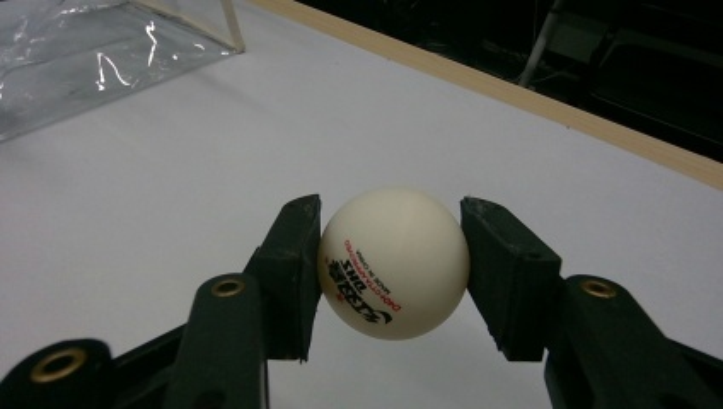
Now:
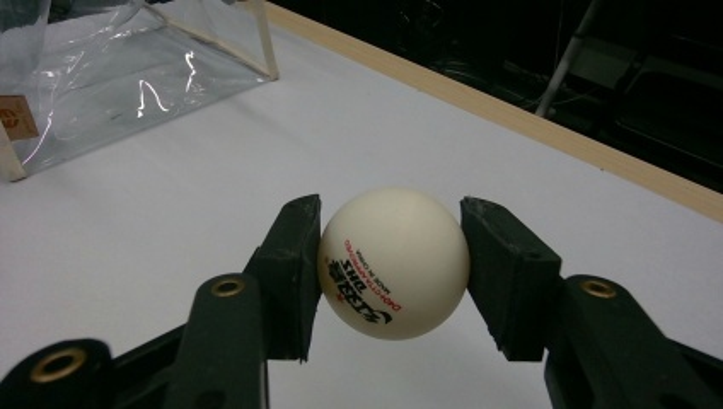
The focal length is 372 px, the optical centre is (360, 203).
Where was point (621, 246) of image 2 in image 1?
[585, 199]
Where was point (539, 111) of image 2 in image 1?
[521, 85]
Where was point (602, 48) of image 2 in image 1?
[578, 23]
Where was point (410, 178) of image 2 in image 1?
[378, 142]
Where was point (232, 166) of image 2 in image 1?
[197, 136]
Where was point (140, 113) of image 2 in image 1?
[101, 87]
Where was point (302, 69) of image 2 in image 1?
[270, 41]
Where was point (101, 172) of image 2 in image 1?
[59, 146]
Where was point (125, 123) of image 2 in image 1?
[84, 97]
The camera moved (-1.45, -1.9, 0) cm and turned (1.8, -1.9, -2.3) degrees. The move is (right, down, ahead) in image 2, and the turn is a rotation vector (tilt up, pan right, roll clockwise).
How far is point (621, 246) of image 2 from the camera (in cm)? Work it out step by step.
In image 1: (585, 199)
Lens distortion: small
With the camera's turn undone = (585, 199) rotated by (-1.8, 1.9, 2.3) degrees = (602, 220)
Shift in y = 220 - 246 = -26 px
Pixels from centre = 220 - 203 = 17 px
Depth = (focal length * move down - pixels from centre * move ahead) / shift = (372 * (-1.9) - 17 * 0) / (-26) = (-706.8 - 0) / (-26) = -706.8 / (-26) = 27.2 cm
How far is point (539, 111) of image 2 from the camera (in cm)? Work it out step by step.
In image 1: (521, 85)
Lens distortion: small
With the camera's turn undone = (521, 85) rotated by (-1.8, 1.9, 2.3) degrees = (539, 103)
Shift in y = 103 - 111 = -8 px, too small to triangulate
Estimated depth: about 155.5 cm
